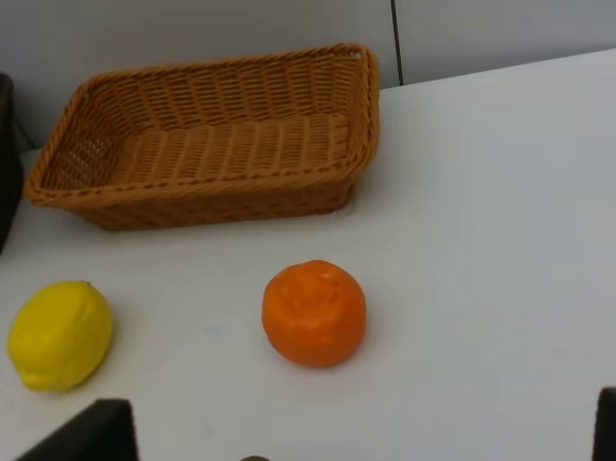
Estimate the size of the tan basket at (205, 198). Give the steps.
True size ≈ 29.0 cm
Opposite edges: (35, 161), (378, 123)
Size in pixels = √((378 - 35)² + (161 - 123)²) = 345 px
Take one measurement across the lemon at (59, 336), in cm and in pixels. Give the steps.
True size ≈ 6.5 cm
Opposite edges: (27, 303), (93, 370)
Size in pixels = √((93 - 27)² + (370 - 303)²) = 94 px
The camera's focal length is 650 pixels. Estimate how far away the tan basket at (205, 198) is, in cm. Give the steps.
Depth = focal length · true size / size in pixels = 650 · 29.0 / 345 = 54.6 cm
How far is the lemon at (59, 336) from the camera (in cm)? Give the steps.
Depth = focal length · true size / size in pixels = 650 · 6.5 / 94 = 44.9 cm
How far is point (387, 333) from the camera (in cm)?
45.6
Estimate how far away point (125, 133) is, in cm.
66.9
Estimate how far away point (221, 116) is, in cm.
66.1
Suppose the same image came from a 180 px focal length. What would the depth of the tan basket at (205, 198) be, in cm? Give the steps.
Depth = focal length · true size / size in pixels = 180 · 29.0 / 345 = 15.1 cm
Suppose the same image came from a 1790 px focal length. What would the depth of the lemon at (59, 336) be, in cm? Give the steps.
Depth = focal length · true size / size in pixels = 1790 · 6.5 / 94 = 123.8 cm
